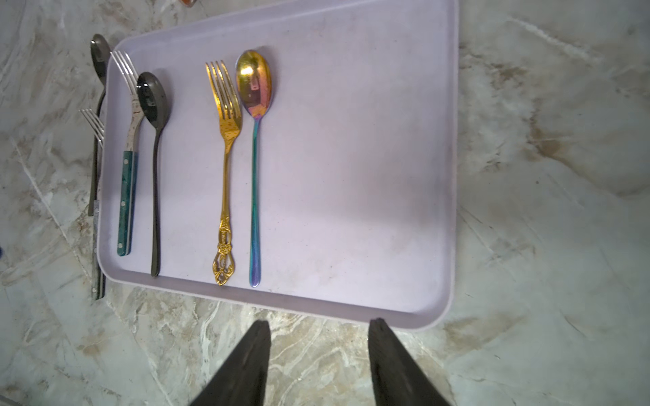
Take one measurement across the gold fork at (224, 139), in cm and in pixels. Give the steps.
Physical size ≈ 20.8 cm
Opposite edges: (222, 61), (230, 276)
Apparent size = √((230 − 222)² + (276 − 61)²) = 215 px
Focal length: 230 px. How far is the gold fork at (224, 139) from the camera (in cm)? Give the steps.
Depth = focal length × physical size ÷ apparent size = 230 × 20.8 ÷ 215 = 22.3 cm
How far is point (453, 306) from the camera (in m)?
0.18
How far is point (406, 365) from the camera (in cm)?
6.8
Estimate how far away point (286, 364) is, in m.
0.21
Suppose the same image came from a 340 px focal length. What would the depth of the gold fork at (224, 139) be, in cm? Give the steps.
Depth = focal length × physical size ÷ apparent size = 340 × 20.8 ÷ 215 = 32.9 cm
